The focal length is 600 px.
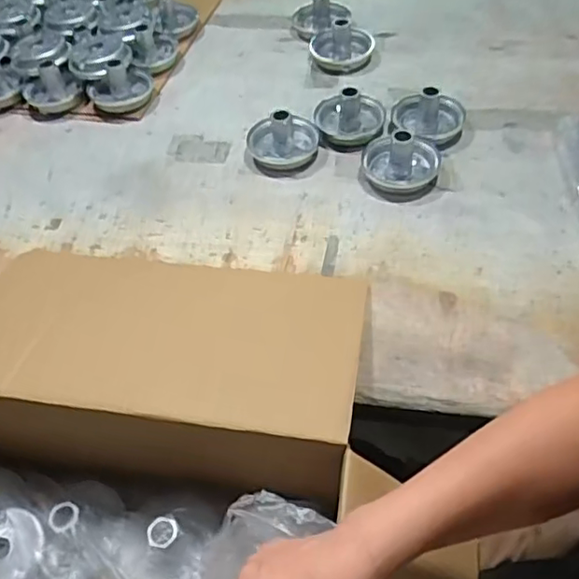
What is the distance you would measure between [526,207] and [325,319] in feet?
0.91

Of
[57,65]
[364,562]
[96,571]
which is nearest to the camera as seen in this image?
[364,562]

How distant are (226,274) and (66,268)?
19.2 cm

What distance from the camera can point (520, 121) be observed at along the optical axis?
2.755 ft

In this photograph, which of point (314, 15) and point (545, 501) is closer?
point (545, 501)

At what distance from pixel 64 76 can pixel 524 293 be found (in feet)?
2.49

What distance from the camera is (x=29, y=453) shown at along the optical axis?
633mm

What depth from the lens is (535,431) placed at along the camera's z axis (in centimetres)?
40.9

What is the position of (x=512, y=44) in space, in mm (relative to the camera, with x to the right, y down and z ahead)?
(369, -406, 989)

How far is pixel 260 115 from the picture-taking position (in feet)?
2.96

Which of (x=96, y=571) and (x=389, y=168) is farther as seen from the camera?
(x=389, y=168)

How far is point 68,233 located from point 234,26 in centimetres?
58.5

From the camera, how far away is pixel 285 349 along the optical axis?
73.7 cm

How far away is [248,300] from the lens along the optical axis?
2.311 ft

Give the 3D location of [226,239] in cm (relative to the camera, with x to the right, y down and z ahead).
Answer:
(-7.5, -6.0, 71.1)

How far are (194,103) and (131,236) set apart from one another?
0.971 ft

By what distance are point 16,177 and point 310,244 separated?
1.397 ft

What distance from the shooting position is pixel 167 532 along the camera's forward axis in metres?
0.54

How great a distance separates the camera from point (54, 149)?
2.778ft

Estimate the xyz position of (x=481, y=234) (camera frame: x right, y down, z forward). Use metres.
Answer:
(0.224, -0.064, 0.695)

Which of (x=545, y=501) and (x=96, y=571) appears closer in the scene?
(x=545, y=501)

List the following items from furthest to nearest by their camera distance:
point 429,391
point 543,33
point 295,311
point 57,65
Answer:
point 543,33, point 57,65, point 295,311, point 429,391

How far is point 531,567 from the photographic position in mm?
537
